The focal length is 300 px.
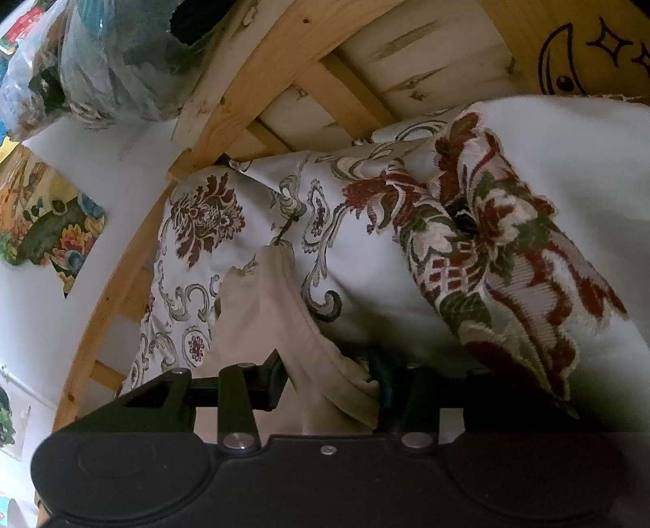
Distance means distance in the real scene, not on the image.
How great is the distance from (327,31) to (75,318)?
798mm

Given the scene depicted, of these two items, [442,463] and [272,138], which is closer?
[442,463]

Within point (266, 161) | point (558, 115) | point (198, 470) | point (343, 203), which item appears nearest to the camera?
point (198, 470)

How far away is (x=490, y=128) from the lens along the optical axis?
3.29 inches

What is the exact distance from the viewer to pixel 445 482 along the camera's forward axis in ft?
0.140

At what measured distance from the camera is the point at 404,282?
12.6 cm

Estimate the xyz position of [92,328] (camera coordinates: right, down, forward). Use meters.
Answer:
(-0.549, 0.111, 0.546)

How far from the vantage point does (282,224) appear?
34.1cm

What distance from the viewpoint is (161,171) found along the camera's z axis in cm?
64.9

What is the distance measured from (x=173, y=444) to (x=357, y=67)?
303mm

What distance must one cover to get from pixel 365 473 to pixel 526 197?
0.240 ft

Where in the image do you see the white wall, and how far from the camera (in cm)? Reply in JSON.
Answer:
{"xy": [128, 182], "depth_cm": 61.0}

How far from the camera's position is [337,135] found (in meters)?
0.332

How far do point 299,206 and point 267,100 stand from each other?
0.136 metres

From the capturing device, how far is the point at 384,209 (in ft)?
0.466

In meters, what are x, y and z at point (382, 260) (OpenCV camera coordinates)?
(0.024, -0.009, 0.136)

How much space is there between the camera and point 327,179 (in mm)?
209

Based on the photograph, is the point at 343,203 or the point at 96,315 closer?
the point at 343,203
